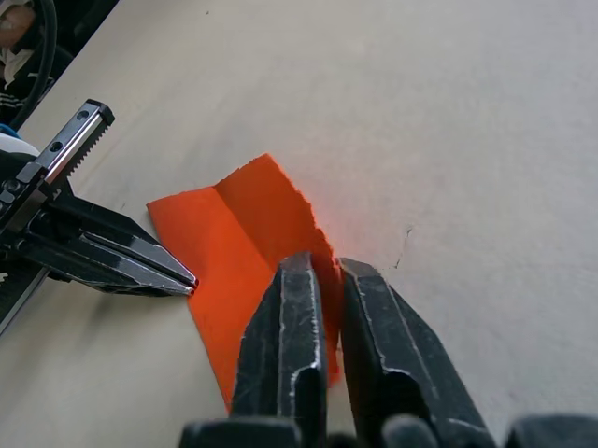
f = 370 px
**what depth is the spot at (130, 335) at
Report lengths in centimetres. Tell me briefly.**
About 17 cm from the camera.

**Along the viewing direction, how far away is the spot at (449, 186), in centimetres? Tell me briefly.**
Estimated at 12 cm.

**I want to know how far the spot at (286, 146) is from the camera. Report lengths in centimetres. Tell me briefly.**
It's about 17 cm away.

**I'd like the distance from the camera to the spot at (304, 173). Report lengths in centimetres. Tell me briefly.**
16 cm.

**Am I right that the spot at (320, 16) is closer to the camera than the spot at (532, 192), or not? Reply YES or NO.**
NO

